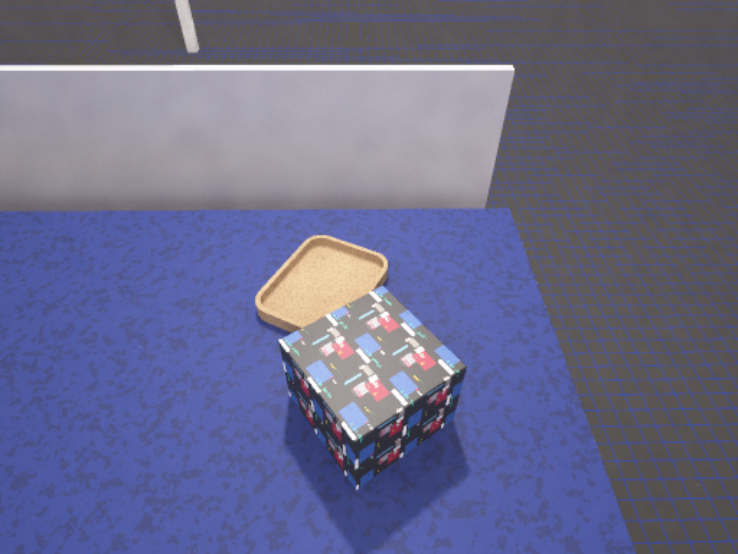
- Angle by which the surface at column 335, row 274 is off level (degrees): 0
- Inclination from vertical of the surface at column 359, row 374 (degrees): 90
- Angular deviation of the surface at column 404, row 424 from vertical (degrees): 0
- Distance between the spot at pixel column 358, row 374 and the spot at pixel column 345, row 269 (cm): 25.2
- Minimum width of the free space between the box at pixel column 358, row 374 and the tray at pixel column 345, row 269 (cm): 2.7
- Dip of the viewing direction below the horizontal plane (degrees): 45
